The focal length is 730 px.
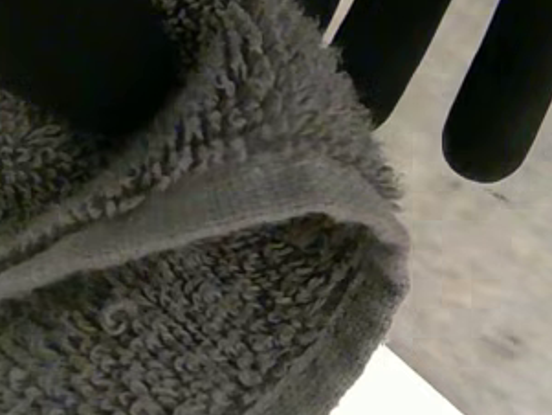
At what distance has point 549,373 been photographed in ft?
1.96

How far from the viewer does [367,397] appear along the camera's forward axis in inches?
22.00

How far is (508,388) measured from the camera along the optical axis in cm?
61.2

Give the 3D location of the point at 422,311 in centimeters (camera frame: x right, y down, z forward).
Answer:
(12.8, 8.9, 64.2)

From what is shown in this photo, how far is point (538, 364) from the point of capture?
600 millimetres

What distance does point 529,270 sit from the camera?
0.60 meters

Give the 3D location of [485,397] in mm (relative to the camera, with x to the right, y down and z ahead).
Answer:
(175, 158, 622)

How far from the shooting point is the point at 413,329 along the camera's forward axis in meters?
0.65

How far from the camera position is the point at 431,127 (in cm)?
62.7

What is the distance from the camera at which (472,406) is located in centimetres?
62.6

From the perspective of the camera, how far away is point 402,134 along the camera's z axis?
64.0cm

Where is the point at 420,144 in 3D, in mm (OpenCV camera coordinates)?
(126, -56, 633)
